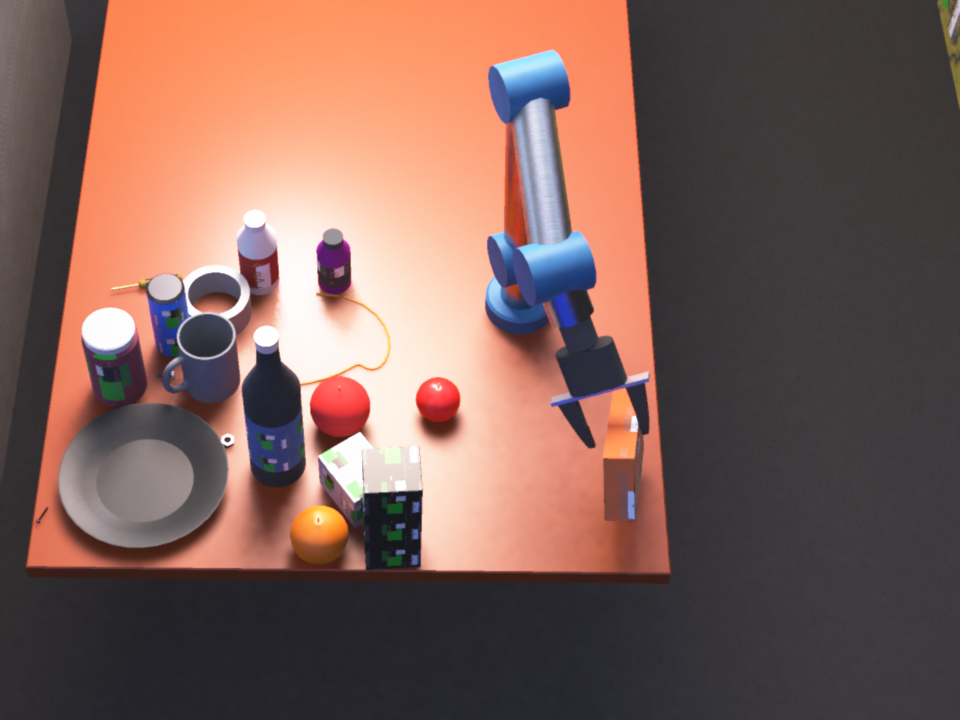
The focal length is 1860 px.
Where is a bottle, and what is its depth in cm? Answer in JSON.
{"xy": [273, 415], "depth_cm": 238.4}
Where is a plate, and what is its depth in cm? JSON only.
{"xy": [143, 475], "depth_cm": 252.9}
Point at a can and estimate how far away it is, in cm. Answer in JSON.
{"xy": [167, 311], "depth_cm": 255.2}
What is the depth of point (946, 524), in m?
3.597
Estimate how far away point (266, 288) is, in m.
2.706
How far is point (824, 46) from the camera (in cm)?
431.7
